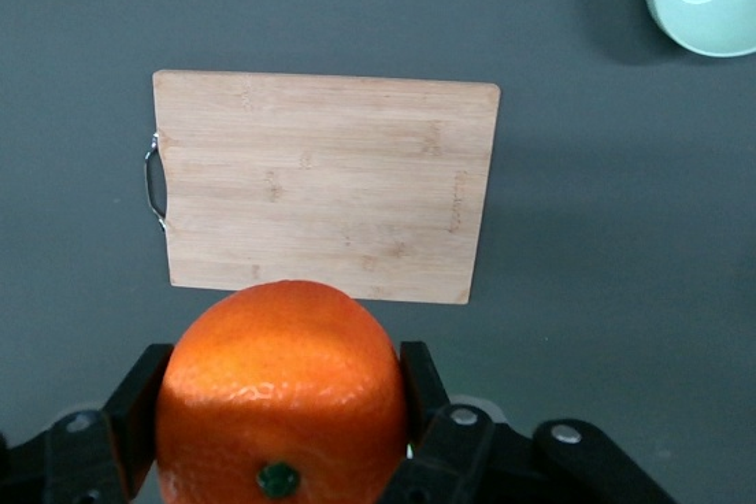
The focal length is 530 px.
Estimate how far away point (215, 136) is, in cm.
52.7
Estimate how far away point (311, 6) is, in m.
0.490
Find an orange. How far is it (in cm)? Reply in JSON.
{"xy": [282, 403], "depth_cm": 12.0}
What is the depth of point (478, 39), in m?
0.491
